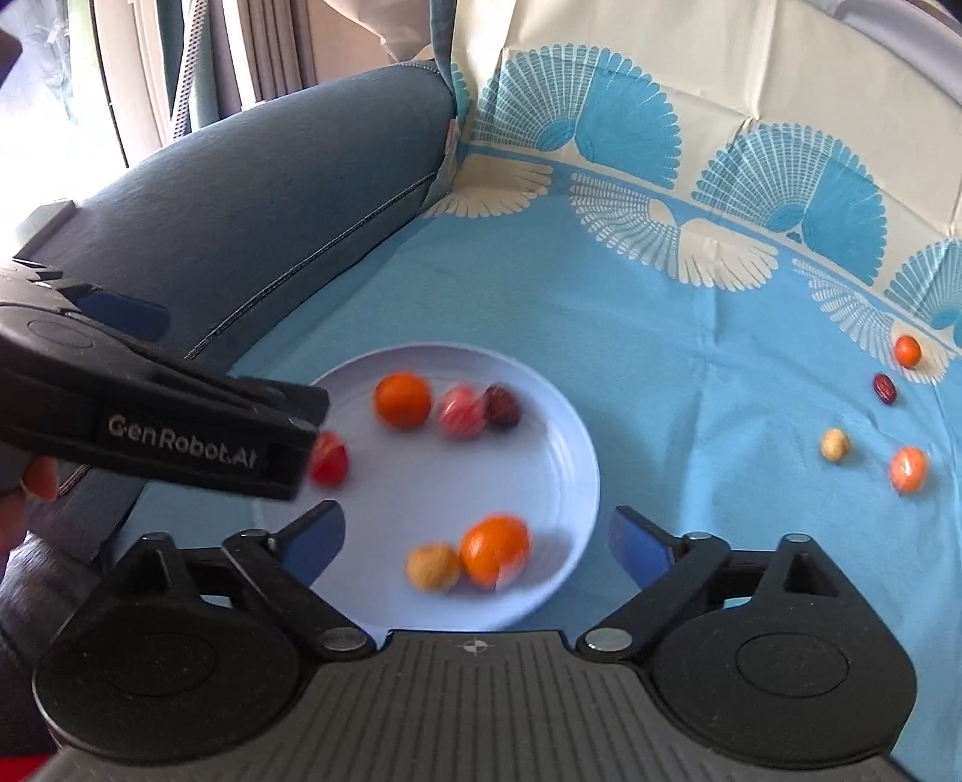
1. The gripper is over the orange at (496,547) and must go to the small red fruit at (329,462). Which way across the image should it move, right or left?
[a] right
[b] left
[b]
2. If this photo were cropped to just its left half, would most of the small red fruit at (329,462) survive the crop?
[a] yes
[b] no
[a]
